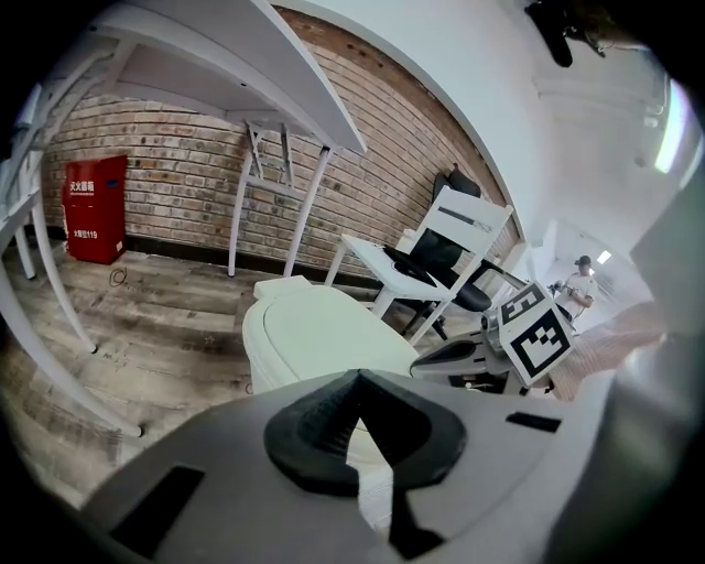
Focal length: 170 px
range delta the point at (263, 243) minus the point at (243, 380) (mm) ... 426
camera depth of the point at (423, 372) (mm) ... 184
depth at the point at (241, 380) (mm) ... 427
real distance the point at (263, 243) to the point at (289, 237) (mm) ... 149
camera proximity the point at (426, 315) vs the point at (289, 237) ... point at (289, 237)
the point at (346, 281) z-depth (mm) ... 1222
the point at (241, 380) / the point at (346, 281) distance (mm) ... 911
